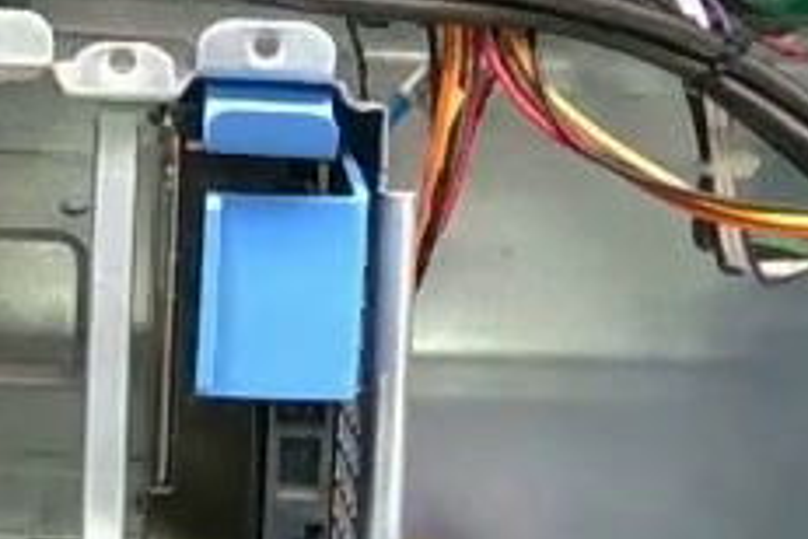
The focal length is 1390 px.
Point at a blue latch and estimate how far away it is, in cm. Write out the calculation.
Position in the image: (281, 253)
Opposite edges: (279, 401), (289, 86)
Span in the image = sqrt((289 - 279)**2 + (401 - 86)**2) = 315 px
Physical span ~ 4.1 cm
Distance = focal length * physical span / span in the image = 1390 * 4.1 / 315 = 18.1 cm
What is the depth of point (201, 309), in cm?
17.8
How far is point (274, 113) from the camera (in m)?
0.173
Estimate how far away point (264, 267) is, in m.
0.180
